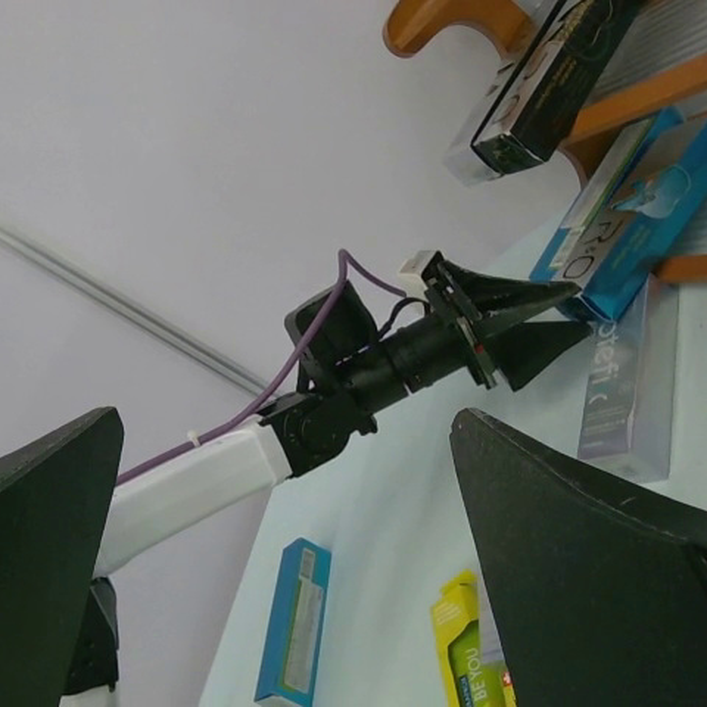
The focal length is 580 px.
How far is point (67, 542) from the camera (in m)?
0.12
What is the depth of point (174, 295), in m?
1.02
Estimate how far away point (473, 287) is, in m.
0.48
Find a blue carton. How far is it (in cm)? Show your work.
Position in the image: (293, 632)
Edge pixels: (270, 620), (321, 628)
Size in pixels = √((321 − 270)² + (628 − 620)²) = 52 px
Physical size ≈ 5.8 cm
Depth = focal length × physical size / size in pixels = 580 × 5.8 / 52 = 64.7 cm
